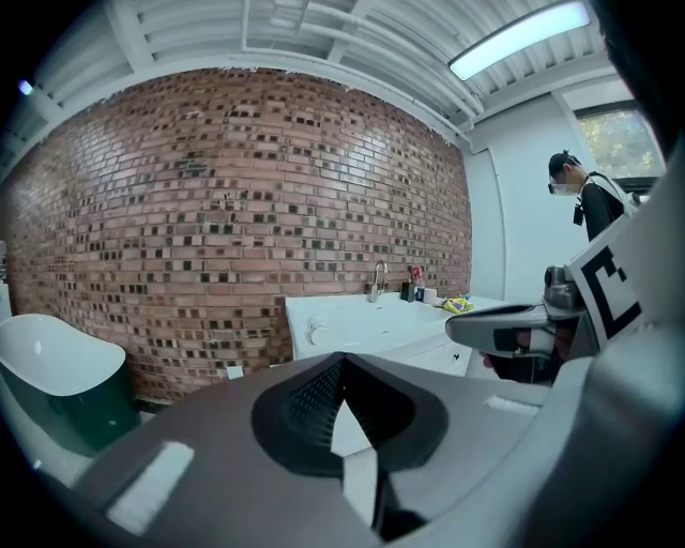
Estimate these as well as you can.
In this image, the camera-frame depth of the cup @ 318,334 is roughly 44.3 cm.
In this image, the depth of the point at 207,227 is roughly 65.0 cm.
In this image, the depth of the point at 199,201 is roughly 62.1 cm.
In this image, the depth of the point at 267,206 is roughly 75.9 cm.
